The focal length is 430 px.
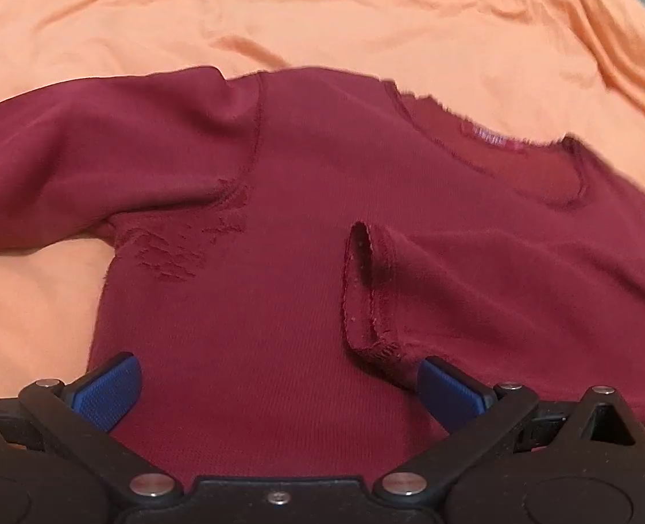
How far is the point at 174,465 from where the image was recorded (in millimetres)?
121

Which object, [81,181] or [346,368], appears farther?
[81,181]

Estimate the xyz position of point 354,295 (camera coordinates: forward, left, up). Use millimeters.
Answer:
(182, -14, -14)

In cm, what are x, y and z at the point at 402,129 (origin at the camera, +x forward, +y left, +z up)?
(26.2, -5.2, 8.4)

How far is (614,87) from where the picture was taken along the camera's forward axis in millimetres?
532

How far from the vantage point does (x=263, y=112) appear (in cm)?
25.0

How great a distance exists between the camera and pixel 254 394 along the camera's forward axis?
0.143 metres

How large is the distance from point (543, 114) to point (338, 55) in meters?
0.201

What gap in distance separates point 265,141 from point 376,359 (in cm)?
14.5

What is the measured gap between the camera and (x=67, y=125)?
20.0cm

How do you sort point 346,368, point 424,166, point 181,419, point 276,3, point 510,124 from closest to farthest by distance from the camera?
point 181,419, point 346,368, point 424,166, point 510,124, point 276,3

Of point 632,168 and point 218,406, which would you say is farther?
point 632,168

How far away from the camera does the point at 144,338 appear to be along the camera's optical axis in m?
0.150

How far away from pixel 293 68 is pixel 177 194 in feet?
0.498

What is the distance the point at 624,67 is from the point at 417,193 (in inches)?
24.20

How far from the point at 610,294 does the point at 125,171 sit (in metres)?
0.278

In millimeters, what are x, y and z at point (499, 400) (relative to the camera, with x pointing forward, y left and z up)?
(101, -47, -36)

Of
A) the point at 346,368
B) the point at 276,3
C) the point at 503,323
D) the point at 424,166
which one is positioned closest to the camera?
the point at 346,368

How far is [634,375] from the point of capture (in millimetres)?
172

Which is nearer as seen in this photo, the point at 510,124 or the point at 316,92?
the point at 316,92

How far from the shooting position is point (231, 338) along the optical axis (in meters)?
0.159

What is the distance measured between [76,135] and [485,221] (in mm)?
230

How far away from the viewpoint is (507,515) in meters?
0.051
